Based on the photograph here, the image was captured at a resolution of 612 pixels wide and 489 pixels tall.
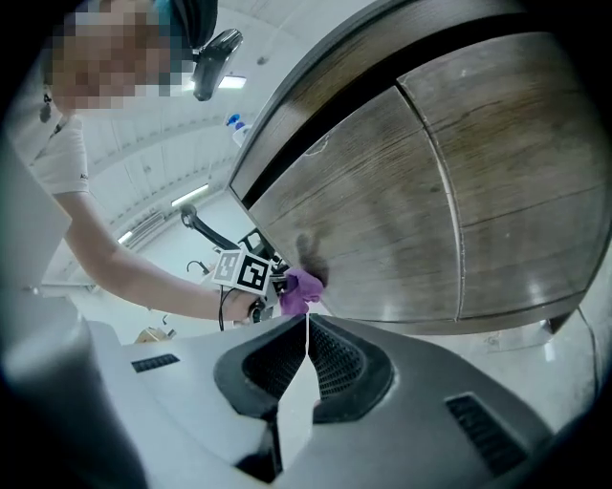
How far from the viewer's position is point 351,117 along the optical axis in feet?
0.449

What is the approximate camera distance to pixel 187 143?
6.515 ft

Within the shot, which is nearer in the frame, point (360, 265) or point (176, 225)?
point (360, 265)

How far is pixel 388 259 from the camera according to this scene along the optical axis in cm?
23.4

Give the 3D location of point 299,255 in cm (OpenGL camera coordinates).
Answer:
(-1.9, -2.9, -35.6)

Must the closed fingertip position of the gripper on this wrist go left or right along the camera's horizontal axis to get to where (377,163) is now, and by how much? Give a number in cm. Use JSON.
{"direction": "right", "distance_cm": 9.5}

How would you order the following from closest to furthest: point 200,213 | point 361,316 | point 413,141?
point 413,141 → point 361,316 → point 200,213

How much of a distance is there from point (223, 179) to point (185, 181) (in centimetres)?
142.7

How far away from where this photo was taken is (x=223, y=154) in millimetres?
3208

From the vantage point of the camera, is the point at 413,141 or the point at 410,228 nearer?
the point at 413,141

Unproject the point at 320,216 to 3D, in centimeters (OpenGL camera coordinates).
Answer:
(2.4, 4.9, -25.3)

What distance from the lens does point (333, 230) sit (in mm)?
259

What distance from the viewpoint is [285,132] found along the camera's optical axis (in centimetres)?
18.2

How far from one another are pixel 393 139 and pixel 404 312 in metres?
0.357

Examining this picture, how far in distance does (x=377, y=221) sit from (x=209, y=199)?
540.1 cm

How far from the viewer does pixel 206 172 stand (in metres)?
3.173

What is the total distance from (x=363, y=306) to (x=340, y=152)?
35.9cm

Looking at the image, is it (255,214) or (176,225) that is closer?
(255,214)

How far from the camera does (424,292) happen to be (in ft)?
0.763

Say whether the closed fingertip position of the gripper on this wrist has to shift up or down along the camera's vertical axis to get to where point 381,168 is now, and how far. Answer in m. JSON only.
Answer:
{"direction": "up", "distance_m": 0.148}

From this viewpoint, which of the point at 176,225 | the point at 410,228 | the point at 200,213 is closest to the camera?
the point at 410,228

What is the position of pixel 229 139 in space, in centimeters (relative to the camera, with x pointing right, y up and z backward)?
(-191.8, 254.9, -283.0)

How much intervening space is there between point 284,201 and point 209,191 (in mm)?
5287

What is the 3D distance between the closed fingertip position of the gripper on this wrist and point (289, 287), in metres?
0.231

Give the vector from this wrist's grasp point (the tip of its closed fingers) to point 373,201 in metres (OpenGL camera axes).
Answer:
(0.100, 0.114, -0.084)

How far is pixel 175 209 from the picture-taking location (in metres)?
3.372

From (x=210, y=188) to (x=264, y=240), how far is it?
4435 millimetres
